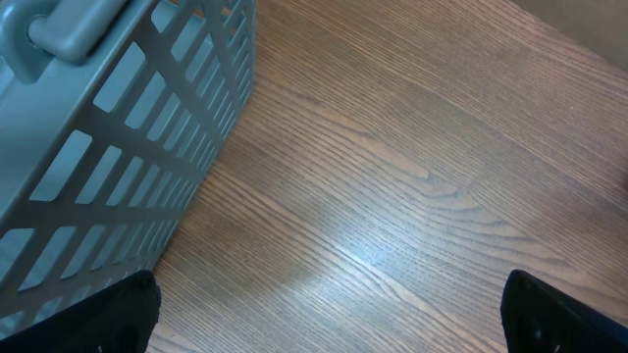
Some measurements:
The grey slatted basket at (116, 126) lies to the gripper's left.
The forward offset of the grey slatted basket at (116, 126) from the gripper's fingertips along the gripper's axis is 4.1 centimeters.
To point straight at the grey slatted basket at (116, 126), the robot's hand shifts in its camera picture up.
